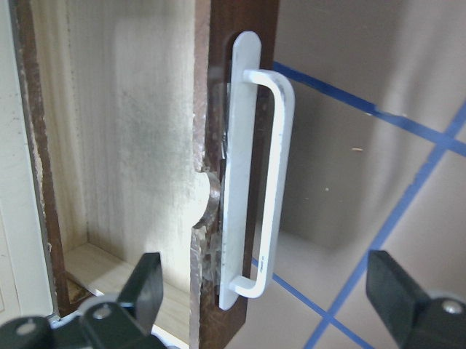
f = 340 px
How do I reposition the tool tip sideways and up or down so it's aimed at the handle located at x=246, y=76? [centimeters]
left by 0.8 cm, up by 8.5 cm

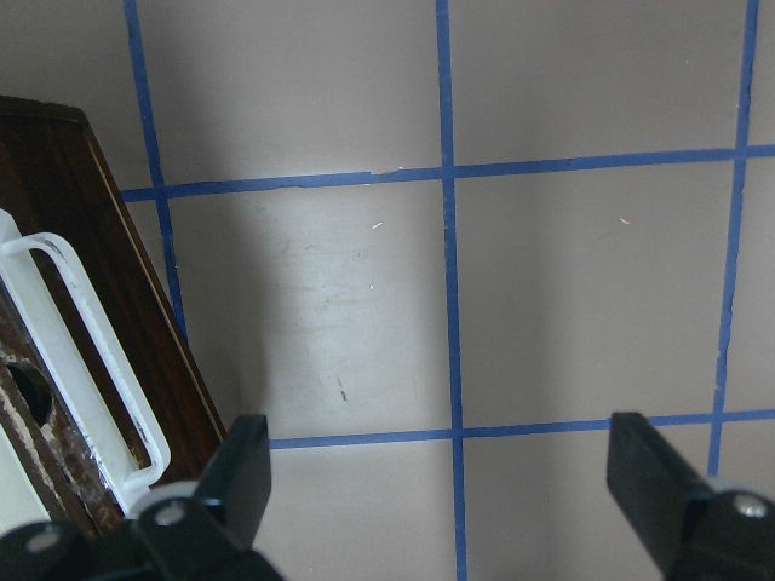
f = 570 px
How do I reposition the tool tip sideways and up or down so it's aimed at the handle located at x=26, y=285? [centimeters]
left by 22.4 cm, up by 0.7 cm

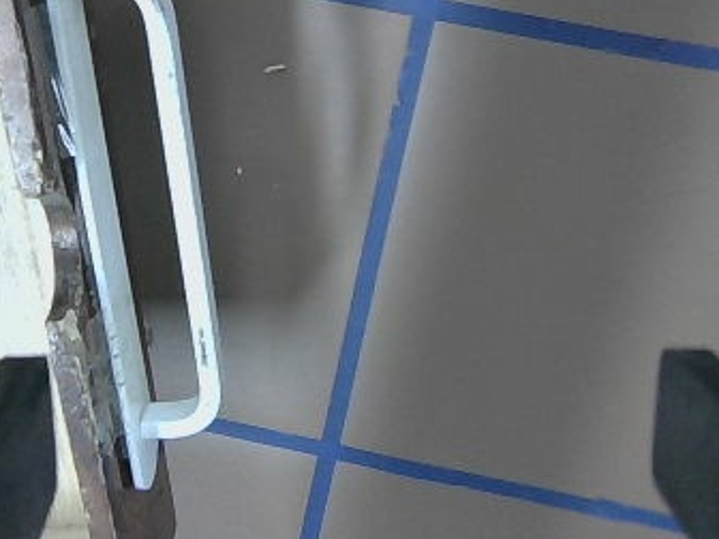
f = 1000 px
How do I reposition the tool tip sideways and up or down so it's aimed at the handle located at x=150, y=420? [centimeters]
left by 6.0 cm, down by 9.8 cm

